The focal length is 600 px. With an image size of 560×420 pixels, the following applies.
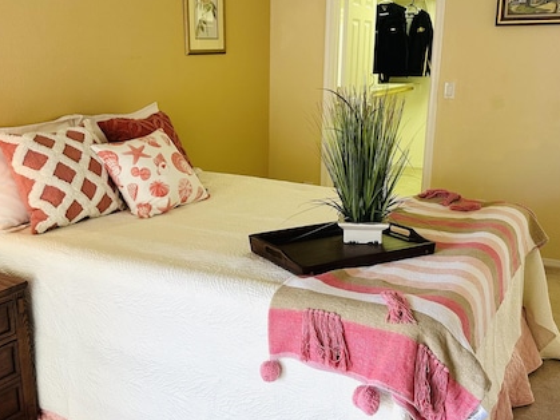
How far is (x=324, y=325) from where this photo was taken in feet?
5.15

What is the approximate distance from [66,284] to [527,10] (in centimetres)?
307

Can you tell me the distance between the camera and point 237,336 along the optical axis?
173cm

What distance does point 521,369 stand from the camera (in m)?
2.39

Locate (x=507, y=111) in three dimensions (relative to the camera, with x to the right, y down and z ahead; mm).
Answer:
(1420, -615, 3821)

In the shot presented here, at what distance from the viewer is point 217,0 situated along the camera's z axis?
384 cm

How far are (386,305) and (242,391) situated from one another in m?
0.52

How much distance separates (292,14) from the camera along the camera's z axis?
14.5 feet

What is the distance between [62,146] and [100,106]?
0.79 m

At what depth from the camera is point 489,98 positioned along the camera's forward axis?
12.6 ft

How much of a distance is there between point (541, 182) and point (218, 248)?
101 inches

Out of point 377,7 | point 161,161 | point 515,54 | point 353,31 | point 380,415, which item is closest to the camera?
point 380,415

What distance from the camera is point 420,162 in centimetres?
538

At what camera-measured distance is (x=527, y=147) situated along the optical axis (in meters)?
3.82

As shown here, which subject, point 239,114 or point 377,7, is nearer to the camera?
point 239,114

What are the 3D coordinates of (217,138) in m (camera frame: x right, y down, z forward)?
(-0.43, -0.48, 4.06)

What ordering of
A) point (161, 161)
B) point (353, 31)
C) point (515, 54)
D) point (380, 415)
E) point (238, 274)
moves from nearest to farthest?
point (380, 415) < point (238, 274) < point (161, 161) < point (515, 54) < point (353, 31)

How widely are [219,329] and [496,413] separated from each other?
975 millimetres

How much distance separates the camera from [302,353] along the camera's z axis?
5.20 ft

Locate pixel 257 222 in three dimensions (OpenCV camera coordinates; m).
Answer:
(-0.09, 0.05, 2.40)

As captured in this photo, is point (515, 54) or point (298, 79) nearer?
point (515, 54)

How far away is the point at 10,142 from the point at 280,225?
3.54 ft
